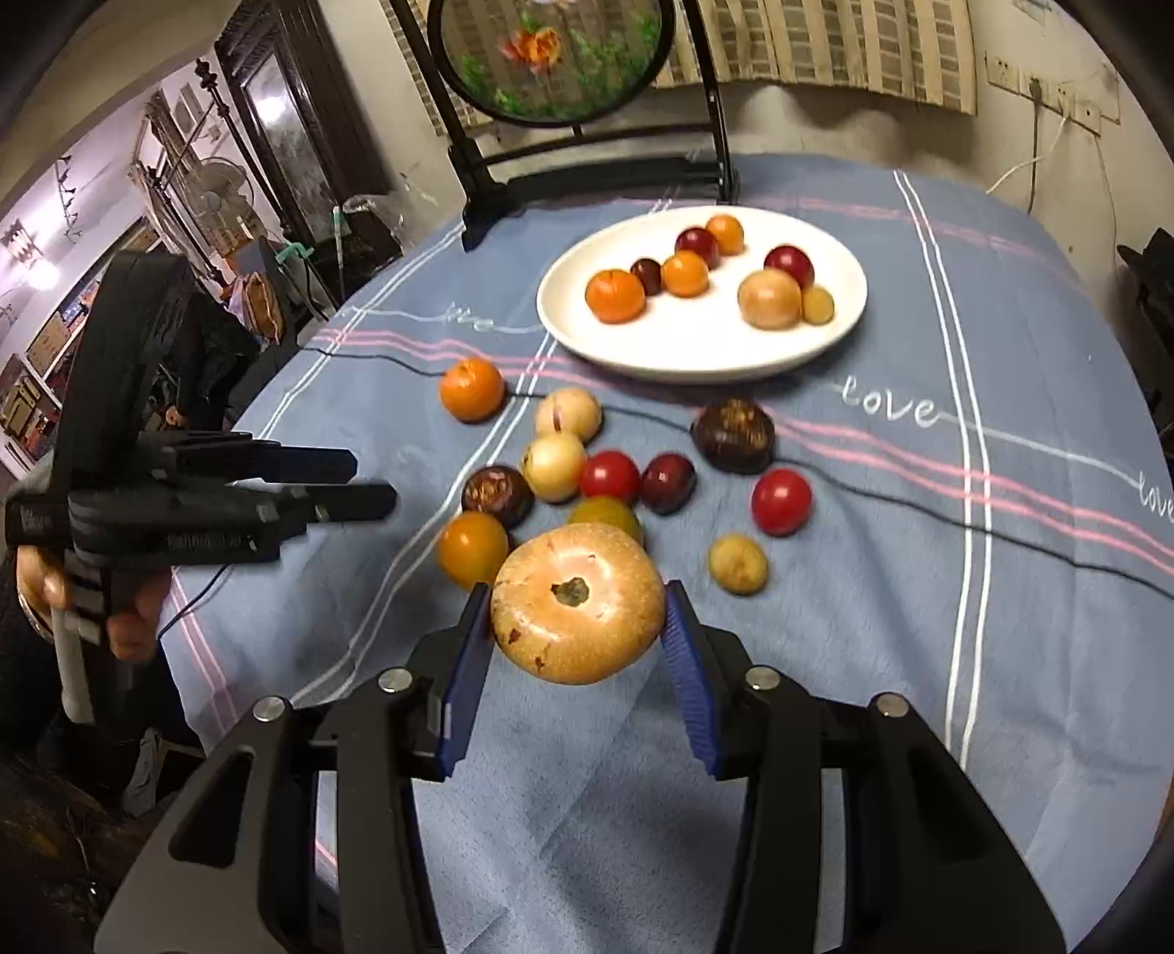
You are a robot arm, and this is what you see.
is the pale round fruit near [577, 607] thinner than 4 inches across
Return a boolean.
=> True
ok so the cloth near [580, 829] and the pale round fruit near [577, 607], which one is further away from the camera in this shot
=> The cloth.
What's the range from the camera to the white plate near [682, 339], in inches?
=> 11.9 inches.
